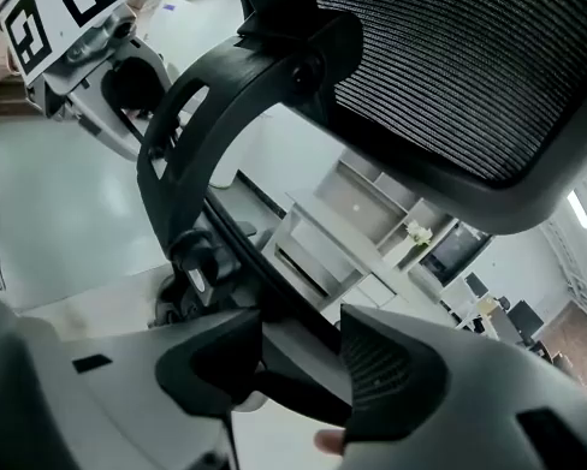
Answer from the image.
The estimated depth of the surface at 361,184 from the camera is 1.27 m.
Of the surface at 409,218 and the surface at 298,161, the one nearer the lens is the surface at 409,218.
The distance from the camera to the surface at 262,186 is 1.74 m.
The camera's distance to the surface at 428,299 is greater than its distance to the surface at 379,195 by 1.86 m.
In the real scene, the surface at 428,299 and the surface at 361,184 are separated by 3.33 m, point to point.
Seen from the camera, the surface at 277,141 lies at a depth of 1.52 m.
